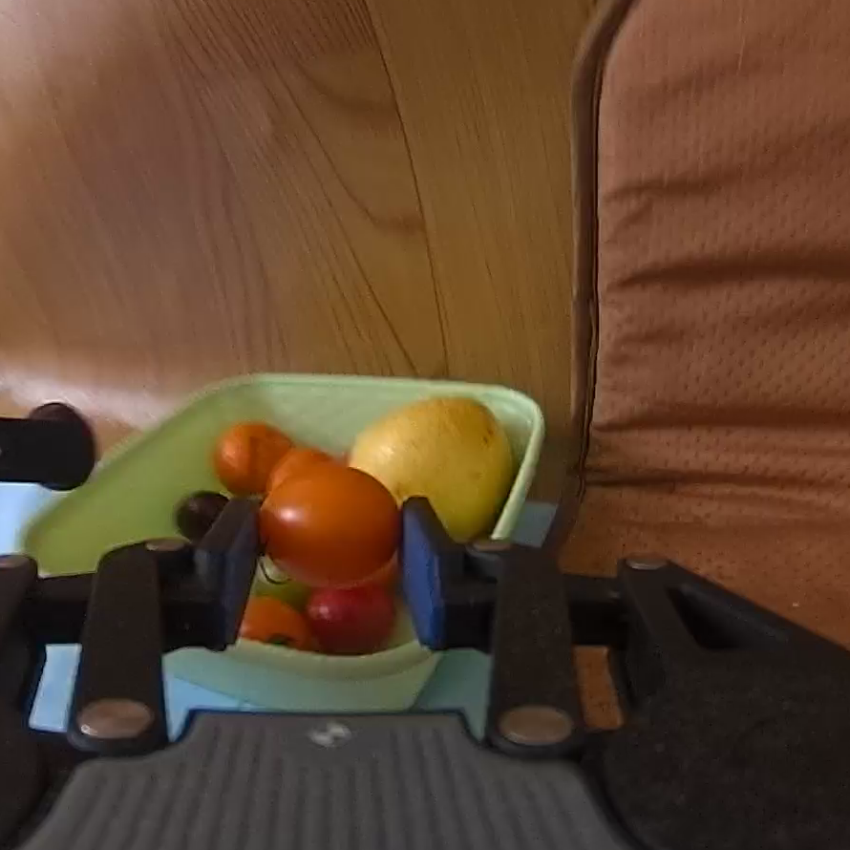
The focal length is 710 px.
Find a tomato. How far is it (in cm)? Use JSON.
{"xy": [329, 524], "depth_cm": 13.0}
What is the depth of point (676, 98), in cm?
22.6
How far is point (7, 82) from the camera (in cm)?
35.1
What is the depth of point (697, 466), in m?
0.266
